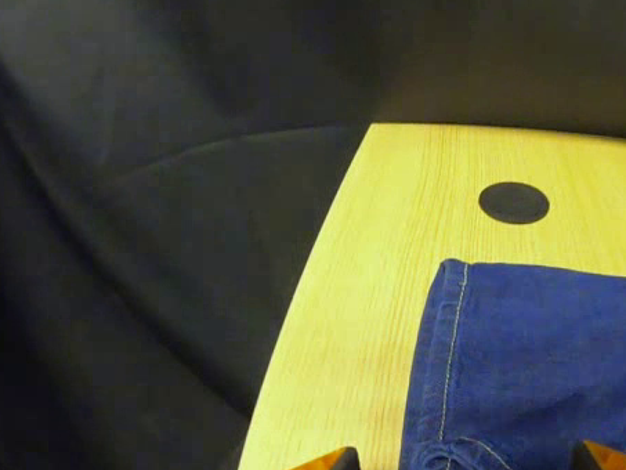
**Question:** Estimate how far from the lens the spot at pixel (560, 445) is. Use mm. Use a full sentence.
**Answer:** The spot at pixel (560, 445) lies at roughly 148 mm from the camera.

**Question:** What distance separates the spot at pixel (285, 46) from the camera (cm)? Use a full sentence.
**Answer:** The z-distance from the camera to the spot at pixel (285, 46) is 38.9 cm.

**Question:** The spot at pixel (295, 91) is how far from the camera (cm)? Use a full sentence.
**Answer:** Relative to the camera, the spot at pixel (295, 91) sits at a depth of 42.9 cm.

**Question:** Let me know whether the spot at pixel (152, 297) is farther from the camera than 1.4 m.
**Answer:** No.

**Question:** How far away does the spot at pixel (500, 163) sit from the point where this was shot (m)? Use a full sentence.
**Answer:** Measured from the camera, the spot at pixel (500, 163) is 0.352 m away.

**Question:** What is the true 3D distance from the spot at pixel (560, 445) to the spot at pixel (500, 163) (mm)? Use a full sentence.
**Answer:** A string stretched from the spot at pixel (560, 445) to the spot at pixel (500, 163) would measure 276 mm.

